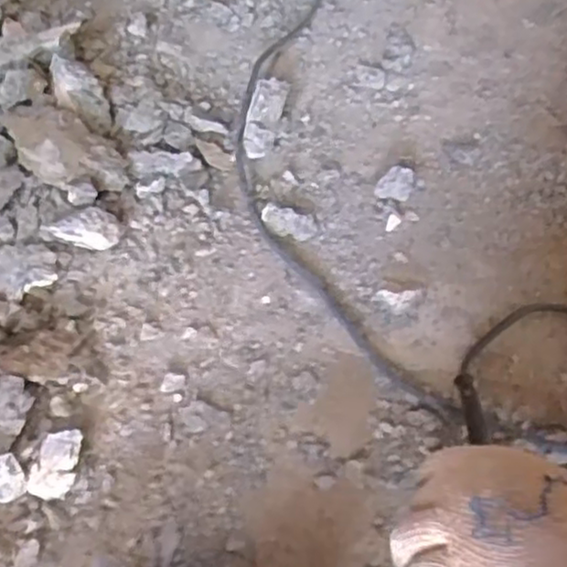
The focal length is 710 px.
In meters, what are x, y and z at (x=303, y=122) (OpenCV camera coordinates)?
(0.023, -0.189, 0.810)

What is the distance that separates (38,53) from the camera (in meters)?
0.818

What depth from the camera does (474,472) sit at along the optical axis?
47.1 centimetres

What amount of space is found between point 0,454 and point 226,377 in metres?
0.195

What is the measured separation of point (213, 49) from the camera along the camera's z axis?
2.888 feet

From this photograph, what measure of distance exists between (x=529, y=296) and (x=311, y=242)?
216 millimetres

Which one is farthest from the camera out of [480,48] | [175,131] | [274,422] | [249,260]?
[480,48]

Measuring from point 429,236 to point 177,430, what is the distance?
314 mm

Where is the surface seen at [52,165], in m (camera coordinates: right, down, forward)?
(-0.244, -0.124, 0.728)

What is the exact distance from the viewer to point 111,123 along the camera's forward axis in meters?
0.783

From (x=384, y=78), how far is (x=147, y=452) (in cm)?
51.9

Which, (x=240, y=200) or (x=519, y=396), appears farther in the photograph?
(x=240, y=200)

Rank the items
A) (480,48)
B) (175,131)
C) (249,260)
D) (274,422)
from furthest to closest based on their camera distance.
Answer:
(480,48), (175,131), (249,260), (274,422)

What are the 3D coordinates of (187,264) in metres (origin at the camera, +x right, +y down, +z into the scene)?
(-0.095, -0.019, 0.701)

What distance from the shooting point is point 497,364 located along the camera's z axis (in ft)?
2.123

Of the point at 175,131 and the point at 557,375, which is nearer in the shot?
the point at 557,375

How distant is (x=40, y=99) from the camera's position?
2.500ft

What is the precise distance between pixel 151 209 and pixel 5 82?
0.236 m

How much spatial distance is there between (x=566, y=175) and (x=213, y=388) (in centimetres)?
44.6

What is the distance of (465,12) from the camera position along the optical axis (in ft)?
2.952

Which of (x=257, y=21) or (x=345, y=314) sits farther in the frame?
(x=257, y=21)

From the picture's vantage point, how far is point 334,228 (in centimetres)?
72.7

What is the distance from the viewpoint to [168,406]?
2.064ft
